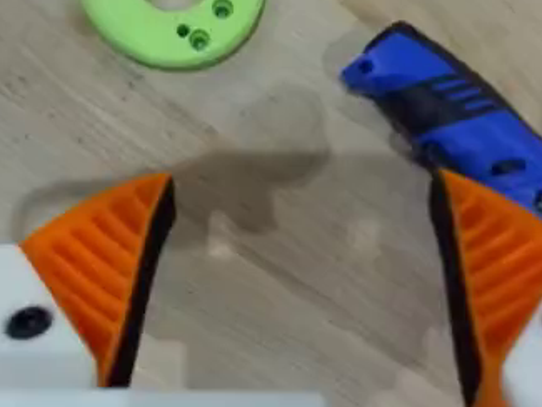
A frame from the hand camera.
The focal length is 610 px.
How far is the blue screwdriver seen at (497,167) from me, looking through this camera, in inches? About 11.4 in
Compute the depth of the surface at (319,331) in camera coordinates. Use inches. About 12.6 in
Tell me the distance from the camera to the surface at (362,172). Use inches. About 12.5 in
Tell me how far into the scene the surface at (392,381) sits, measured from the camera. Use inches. About 12.9 in
